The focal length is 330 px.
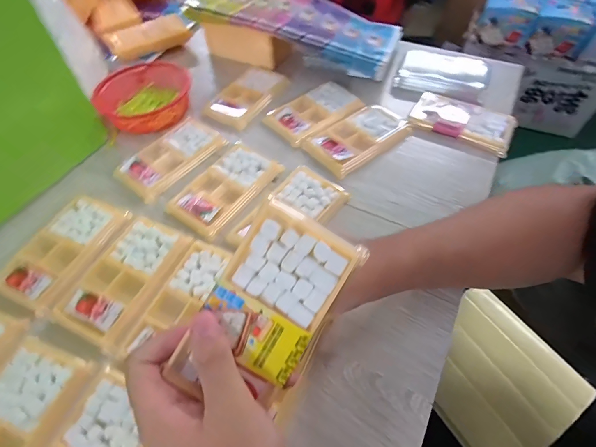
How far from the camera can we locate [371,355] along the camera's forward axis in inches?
11.69

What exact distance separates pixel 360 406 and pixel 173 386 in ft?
0.517

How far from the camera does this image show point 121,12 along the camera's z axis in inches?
25.50

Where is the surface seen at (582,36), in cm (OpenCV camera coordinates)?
(93.3, -61.4, 108.5)

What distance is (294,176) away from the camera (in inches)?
15.90

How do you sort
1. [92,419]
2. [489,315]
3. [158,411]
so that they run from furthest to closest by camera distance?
[489,315]
[92,419]
[158,411]

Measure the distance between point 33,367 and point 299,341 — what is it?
259 mm

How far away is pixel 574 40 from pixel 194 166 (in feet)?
4.467

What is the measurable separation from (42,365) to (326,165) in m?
0.357

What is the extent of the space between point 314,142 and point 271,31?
200 millimetres

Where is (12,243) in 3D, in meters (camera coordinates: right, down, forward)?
(-0.332, 0.023, 0.385)

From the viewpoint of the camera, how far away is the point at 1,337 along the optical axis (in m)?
0.312

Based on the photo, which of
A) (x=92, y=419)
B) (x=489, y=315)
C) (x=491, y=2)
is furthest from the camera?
(x=491, y=2)

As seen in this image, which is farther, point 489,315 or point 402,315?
point 489,315

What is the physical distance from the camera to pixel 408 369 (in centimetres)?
29.0

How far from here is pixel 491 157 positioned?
424mm

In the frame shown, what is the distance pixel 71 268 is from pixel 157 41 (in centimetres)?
45.4

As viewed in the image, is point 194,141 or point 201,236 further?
point 194,141

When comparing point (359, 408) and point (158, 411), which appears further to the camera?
point (359, 408)

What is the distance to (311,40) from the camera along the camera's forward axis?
0.496 meters

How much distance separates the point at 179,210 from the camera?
0.388 m

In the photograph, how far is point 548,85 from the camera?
47.38 inches

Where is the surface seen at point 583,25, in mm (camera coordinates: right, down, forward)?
(929, -645, 1077)
